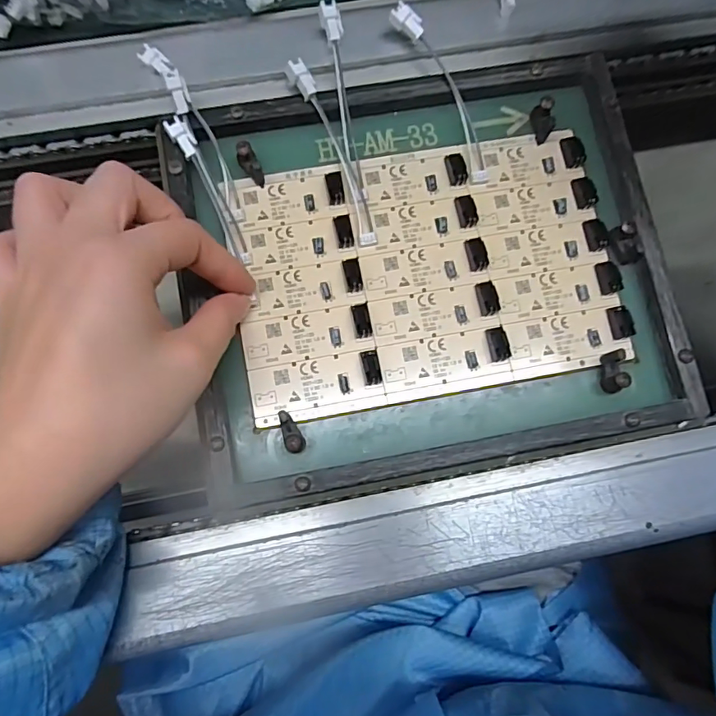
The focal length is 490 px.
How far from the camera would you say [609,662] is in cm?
36.4

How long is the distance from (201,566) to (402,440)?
10.9 cm

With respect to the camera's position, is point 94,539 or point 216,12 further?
point 216,12

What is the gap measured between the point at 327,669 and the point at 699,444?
0.800 feet

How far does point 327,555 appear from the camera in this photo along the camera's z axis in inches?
8.47

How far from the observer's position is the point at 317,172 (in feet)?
0.867

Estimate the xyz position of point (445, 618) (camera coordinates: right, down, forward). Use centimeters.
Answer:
(7.5, 22.5, 40.9)

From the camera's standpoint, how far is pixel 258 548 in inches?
8.41

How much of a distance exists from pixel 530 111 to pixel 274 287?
17.1 cm

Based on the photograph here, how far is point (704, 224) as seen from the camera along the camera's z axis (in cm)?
38.4

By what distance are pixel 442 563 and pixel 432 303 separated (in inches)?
4.98

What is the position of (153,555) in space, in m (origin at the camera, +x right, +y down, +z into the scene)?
(-0.094, 0.091, 0.216)

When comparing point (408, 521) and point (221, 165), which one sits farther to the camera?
point (221, 165)

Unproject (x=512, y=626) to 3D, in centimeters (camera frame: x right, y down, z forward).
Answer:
(12.6, 22.0, 39.0)

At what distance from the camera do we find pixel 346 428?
237mm

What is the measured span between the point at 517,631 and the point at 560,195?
0.333 meters

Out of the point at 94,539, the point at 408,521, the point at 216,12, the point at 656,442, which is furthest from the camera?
the point at 216,12

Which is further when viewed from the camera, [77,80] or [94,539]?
[77,80]

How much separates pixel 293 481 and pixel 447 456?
0.073 metres

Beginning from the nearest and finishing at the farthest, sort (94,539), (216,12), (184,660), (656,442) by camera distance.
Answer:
(94,539)
(656,442)
(216,12)
(184,660)

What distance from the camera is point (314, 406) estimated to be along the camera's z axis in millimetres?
239

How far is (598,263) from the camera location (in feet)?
0.859

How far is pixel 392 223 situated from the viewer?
0.856 feet
